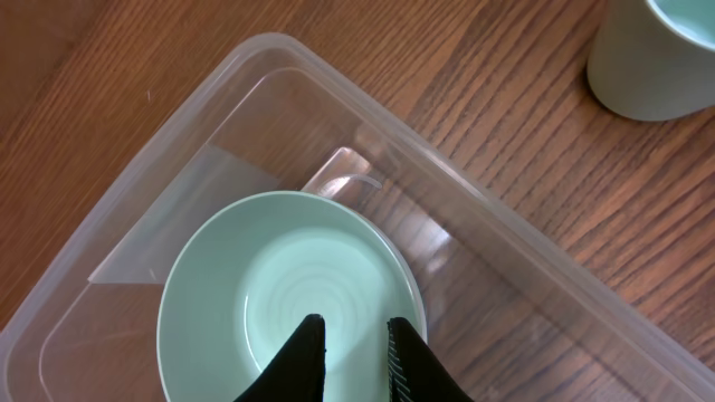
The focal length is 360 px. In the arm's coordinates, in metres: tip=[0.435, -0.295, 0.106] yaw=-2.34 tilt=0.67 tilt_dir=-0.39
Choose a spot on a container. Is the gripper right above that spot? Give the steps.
Container: at (540, 338)
Where the gripper would land: (403, 300)
Offset right in the picture ≈ 0.063 m
Offset up in the picture ≈ -0.019 m
Picture right, in the arm's axes = (cos(yaw), sin(yaw)) = (cos(-2.34), sin(-2.34)) = (-0.696, -0.718)
Picture up, in the arm's axes = (-sin(yaw), cos(yaw)) = (0.718, -0.696)
Move = offset right * picture right + offset up * picture up = 0.063 * (-0.696, -0.718) + (-0.019) * (0.718, -0.696) = (-0.057, -0.032) m
New position = tip + move = (0.435, -0.295) + (-0.057, -0.032) = (0.378, -0.327) m
Distance to move = sqrt((-0.057)^2 + (-0.032)^2) = 0.065 m
Lined up (within 0.02 m)? 0.065 >= 0.02, so no
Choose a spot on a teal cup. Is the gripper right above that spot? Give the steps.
Teal cup: at (286, 258)
Where the gripper would land: (403, 300)
Offset right in the picture ≈ -0.063 m
Offset up in the picture ≈ 0.019 m
Picture right, in the arm's axes = (cos(yaw), sin(yaw)) = (cos(-2.34), sin(-2.34)) = (-0.696, -0.718)
Picture up, in the arm's axes = (-sin(yaw), cos(yaw)) = (0.718, -0.696)
Move = offset right * picture right + offset up * picture up = -0.063 * (-0.696, -0.718) + 0.019 * (0.718, -0.696) = (0.057, 0.032) m
New position = tip + move = (0.435, -0.295) + (0.057, 0.032) = (0.492, -0.263) m
Distance to move = sqrt(0.057^2 + 0.032^2) = 0.065 m
Lined up (within 0.02 m)? 0.065 >= 0.02, so no
